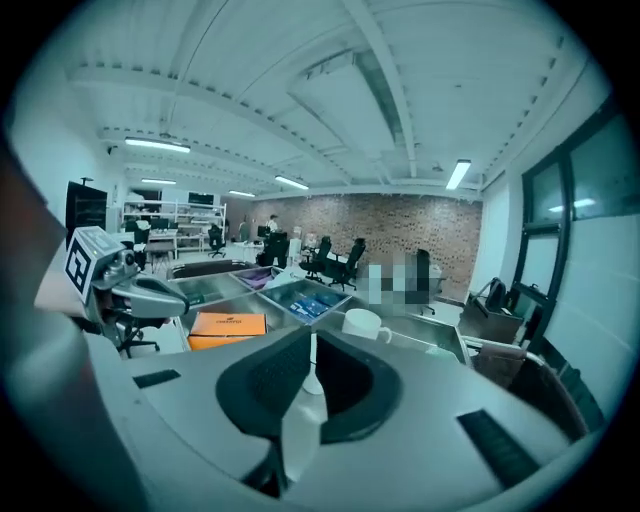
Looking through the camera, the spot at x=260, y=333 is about 270 millimeters away.
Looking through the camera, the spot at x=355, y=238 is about 4173 millimeters away.
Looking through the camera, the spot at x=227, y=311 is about 360 millimeters away.
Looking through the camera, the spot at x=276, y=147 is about 2742 millimeters away.
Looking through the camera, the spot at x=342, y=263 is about 3245 millimeters away.
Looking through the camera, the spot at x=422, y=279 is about 2376 millimeters away.
